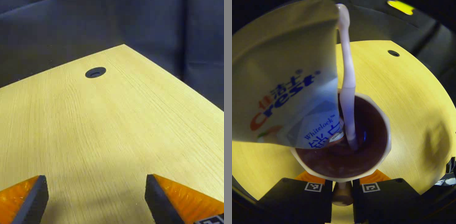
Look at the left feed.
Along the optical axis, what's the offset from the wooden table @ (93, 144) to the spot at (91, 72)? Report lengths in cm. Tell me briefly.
About 19.6cm.

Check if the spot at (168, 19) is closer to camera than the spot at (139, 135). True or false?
False

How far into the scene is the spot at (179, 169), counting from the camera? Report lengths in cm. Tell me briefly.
Looks like 22.0cm.

